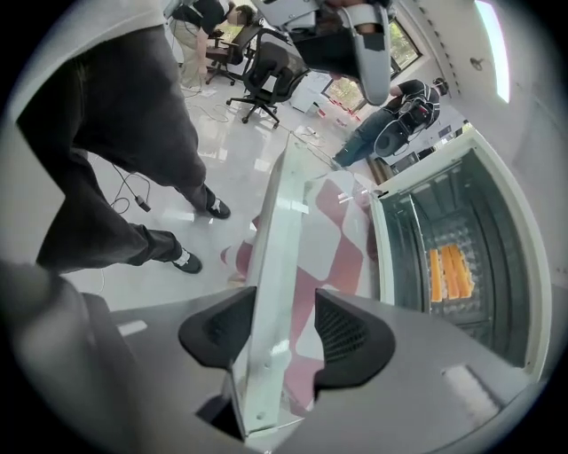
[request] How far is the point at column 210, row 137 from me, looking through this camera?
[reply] 38.7 inches
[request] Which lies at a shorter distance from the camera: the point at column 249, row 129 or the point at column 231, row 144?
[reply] the point at column 231, row 144
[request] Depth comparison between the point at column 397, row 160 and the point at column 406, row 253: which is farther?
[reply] the point at column 397, row 160
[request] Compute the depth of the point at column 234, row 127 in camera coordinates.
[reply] 45.3 inches
